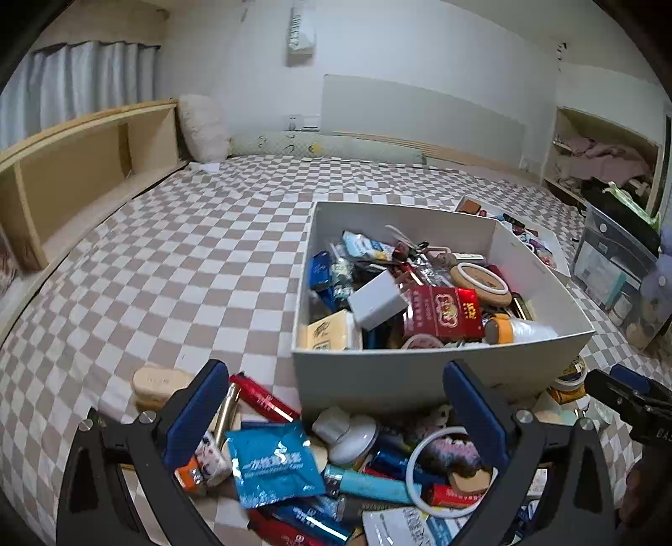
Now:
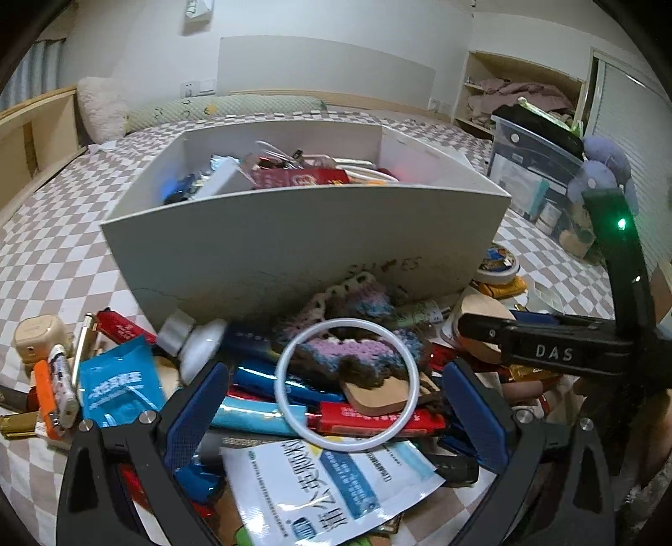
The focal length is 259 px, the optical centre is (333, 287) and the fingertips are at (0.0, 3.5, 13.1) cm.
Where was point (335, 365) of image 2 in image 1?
[448, 461]
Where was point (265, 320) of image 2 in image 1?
[400, 419]
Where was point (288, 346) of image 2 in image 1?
[419, 445]
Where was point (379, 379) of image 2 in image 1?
[474, 472]
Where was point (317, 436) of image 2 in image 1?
[427, 506]
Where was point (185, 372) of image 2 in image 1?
[338, 455]
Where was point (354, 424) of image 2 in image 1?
[452, 501]
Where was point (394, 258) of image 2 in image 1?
[502, 382]
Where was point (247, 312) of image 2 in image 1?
[386, 410]
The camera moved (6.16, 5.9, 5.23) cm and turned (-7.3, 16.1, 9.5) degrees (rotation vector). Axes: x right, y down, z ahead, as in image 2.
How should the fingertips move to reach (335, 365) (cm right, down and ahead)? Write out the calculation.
Same point in image 1: (448, 461)
Lens distortion: too large to triangulate
Depth by eye ~ 13.9 cm
Right of the camera = (x - centre x) * depth / focal length = (335 - 333) * 13.9 / 259 = 0.1 cm
Down from the camera = (y - centre y) * depth / focal length = (365 - 287) * 13.9 / 259 = 4.2 cm
Offset = (right, down, depth) - fingertips = (0.1, 4.2, 13.9) - (0.0, 3.5, 13.1) = (0.1, 0.7, 0.8) cm
Is that point where the fingertips would close? maybe
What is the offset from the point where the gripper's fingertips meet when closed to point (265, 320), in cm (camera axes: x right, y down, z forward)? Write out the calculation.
Same point in image 1: (400, 419)
Lens distortion: too large to triangulate
Depth by eye ~ 17.5 cm
Right of the camera ~ -4.8 cm
Down from the camera ~ 2.3 cm
Offset = (right, down, depth) - fingertips = (-4.8, 2.3, 17.5) - (0.0, 3.5, 13.1) = (-4.8, -1.2, 4.4) cm
Is that point where the fingertips would close? no
